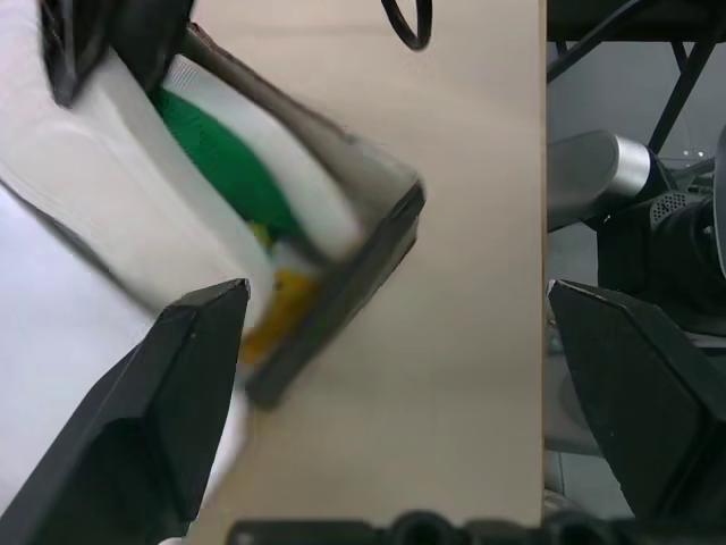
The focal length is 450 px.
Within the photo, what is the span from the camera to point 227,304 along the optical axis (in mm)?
87

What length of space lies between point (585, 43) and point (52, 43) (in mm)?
897

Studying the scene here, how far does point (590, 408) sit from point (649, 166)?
399 mm

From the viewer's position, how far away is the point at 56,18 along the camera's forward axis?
113 mm

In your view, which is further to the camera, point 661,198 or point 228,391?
point 661,198

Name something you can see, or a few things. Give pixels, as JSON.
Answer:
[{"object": "shoebox", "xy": [339, 273]}]

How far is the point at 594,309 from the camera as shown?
86 millimetres

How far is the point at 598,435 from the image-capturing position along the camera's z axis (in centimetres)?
8.3

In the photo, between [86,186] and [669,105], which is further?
[669,105]

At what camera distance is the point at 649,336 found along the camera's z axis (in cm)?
7.1

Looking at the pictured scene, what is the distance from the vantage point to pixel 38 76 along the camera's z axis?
0.12 m

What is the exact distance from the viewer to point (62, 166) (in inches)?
5.22

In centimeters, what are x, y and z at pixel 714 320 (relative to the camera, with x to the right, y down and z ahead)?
(25.9, 3.5, 32.2)

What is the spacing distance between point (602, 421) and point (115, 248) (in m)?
0.14

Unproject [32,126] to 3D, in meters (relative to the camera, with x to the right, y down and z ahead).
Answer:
(-0.096, -0.043, 0.128)

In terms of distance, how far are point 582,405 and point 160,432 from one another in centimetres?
7.8

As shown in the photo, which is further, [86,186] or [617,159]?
[617,159]

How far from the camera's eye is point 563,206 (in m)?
0.43
